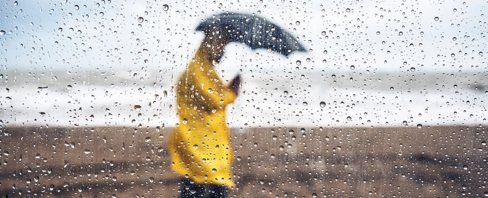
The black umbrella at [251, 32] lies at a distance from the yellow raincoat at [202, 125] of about 0.75 m.
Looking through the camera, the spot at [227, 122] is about 2.28 m away.
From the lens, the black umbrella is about 2.29 m away.
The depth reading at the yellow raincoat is 2.31 m.
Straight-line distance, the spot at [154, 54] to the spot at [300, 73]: 1.04 m.
